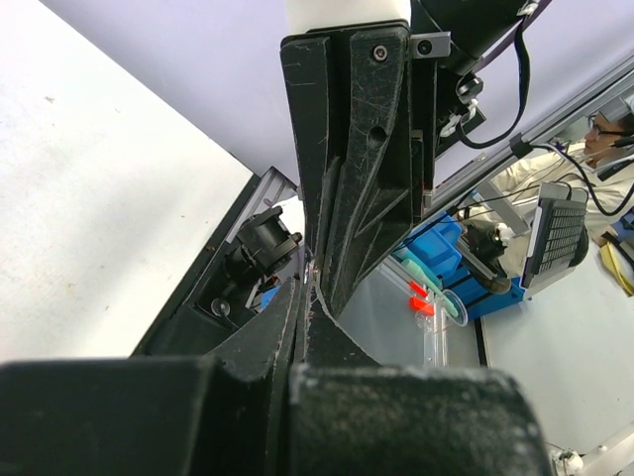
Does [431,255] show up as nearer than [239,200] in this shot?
No

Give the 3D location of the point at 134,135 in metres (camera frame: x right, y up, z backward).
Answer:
(-0.306, 0.181, -0.655)

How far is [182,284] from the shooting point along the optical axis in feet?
1.86

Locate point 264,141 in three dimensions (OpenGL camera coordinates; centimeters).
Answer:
(-10.7, 21.2, -81.8)

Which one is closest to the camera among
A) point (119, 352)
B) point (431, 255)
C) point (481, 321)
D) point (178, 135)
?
point (119, 352)

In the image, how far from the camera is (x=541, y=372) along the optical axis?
7.372ft

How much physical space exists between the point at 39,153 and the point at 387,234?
1.779 ft

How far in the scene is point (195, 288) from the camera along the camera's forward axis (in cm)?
57.6

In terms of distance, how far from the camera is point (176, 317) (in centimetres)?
53.4

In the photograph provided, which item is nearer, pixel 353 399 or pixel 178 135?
pixel 353 399

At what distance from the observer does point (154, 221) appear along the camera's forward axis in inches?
23.29

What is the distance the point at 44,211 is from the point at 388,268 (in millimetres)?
713

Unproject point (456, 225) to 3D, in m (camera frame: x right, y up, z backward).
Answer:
(0.426, 0.051, -1.171)

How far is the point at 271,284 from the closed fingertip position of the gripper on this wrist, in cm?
53.7

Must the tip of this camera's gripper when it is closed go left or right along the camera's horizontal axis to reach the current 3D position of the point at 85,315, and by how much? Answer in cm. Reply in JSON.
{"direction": "left", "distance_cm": 26.9}

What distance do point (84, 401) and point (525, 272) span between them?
0.69m

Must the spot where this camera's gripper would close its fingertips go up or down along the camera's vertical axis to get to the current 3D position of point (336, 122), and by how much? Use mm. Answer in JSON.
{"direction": "up", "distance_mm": 71}

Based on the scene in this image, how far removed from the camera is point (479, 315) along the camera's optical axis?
255.0 cm

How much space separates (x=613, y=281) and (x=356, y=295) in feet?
7.14

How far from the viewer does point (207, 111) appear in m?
0.80

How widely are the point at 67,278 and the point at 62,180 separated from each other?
148 millimetres

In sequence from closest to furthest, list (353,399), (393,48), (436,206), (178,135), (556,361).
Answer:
(353,399) < (393,48) < (178,135) < (436,206) < (556,361)

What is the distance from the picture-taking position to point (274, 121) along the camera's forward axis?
2.573ft

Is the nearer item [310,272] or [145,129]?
[310,272]

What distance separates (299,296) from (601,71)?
71.8cm

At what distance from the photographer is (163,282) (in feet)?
1.80

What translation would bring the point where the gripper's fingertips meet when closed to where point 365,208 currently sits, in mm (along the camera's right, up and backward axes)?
(28, 33, -33)
